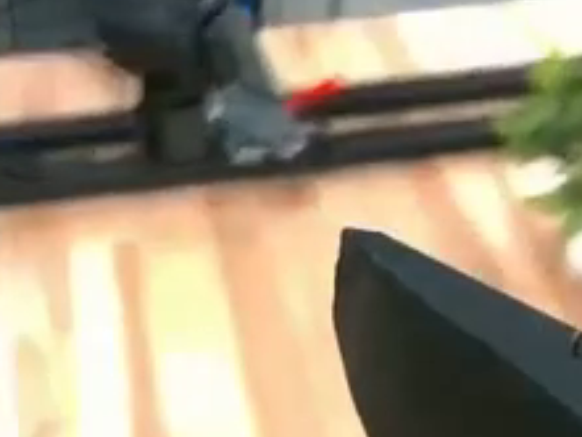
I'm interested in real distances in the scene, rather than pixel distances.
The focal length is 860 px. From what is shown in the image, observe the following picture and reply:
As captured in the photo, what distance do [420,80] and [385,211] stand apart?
13.1 centimetres

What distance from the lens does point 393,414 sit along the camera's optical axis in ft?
0.32

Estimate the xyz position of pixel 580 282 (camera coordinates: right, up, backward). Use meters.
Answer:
(0.171, -0.037, -0.579)

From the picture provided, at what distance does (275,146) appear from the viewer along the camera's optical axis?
610 millimetres

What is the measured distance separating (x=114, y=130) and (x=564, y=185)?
0.30 m

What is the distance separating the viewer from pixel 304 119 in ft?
2.12

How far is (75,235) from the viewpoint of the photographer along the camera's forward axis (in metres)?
0.58

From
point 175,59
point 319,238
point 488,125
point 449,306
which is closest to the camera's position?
point 449,306

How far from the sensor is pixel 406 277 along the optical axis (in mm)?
96

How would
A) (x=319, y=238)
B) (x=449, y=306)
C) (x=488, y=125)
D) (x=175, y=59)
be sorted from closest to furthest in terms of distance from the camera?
(x=449, y=306)
(x=175, y=59)
(x=319, y=238)
(x=488, y=125)

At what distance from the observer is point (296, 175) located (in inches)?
24.90

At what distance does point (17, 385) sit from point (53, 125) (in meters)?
0.22

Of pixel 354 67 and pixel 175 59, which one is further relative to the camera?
pixel 354 67

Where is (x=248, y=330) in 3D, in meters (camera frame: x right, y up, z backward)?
(-0.028, -0.066, -0.533)

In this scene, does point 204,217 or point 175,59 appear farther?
point 204,217

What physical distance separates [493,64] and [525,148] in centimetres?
23.4

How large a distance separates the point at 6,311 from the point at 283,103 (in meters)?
0.24

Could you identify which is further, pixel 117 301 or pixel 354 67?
pixel 354 67

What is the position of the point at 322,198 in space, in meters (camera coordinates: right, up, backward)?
(0.019, 0.015, -0.619)

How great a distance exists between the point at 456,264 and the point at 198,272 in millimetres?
163

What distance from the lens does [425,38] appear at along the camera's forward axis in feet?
2.49

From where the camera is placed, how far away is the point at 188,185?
2.020 ft

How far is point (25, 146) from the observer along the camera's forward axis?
2.007 ft
